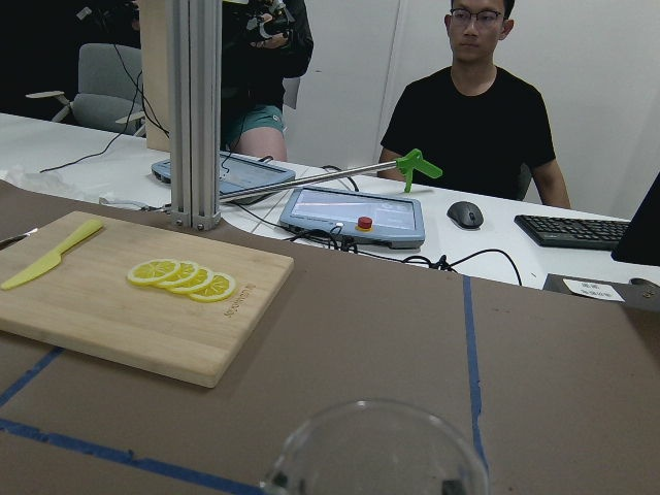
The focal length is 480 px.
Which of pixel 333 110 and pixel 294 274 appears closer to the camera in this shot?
pixel 294 274

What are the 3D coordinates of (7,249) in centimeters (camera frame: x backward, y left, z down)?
(-57.0, 38.8, 0.4)

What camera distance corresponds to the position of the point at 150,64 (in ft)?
4.157

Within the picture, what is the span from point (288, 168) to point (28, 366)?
0.980 metres

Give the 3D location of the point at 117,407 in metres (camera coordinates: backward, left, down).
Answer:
(-0.401, 0.180, 0.136)

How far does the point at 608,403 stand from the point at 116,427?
45.8 cm

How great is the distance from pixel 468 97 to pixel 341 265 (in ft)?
3.528

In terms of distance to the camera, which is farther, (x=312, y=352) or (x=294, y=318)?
(x=294, y=318)

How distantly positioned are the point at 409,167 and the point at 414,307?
69.6cm

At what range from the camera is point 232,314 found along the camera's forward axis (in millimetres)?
506

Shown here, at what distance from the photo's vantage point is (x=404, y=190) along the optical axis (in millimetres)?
1274

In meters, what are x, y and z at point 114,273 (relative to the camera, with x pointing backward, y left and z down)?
(-0.549, 0.249, 0.032)

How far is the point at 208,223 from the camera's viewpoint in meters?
0.688

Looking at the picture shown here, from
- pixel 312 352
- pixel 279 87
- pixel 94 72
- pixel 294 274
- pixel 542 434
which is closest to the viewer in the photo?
pixel 542 434

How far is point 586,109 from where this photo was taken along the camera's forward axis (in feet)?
7.615

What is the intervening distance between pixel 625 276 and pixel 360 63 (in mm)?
1812

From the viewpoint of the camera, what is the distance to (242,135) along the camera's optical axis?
5.227 feet

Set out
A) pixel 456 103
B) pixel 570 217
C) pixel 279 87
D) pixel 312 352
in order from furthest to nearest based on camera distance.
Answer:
pixel 279 87, pixel 456 103, pixel 570 217, pixel 312 352

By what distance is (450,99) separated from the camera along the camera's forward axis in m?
1.537

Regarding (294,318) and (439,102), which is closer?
(294,318)

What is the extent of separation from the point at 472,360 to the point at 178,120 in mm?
473

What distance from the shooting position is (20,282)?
0.509 meters

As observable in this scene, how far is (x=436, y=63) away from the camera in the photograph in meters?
2.347
